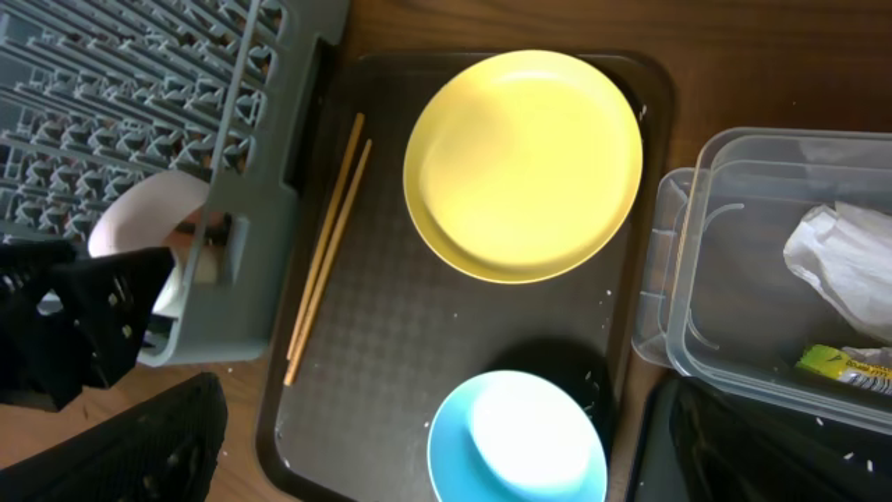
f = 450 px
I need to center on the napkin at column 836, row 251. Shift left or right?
The answer is right.
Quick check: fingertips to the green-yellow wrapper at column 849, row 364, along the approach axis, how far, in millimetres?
139 millimetres along the approach axis.
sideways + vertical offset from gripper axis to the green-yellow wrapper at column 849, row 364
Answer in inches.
Move 9.3 inches right and 3.9 inches down.
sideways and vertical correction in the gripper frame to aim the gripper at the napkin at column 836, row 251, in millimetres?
It's 241 millimetres right and 44 millimetres down in the gripper's frame.
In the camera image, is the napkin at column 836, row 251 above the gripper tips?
Yes.
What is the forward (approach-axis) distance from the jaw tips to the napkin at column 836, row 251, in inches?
The napkin at column 836, row 251 is 7.0 inches ahead.
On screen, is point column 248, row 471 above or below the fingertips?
In the picture, point column 248, row 471 is below the fingertips.
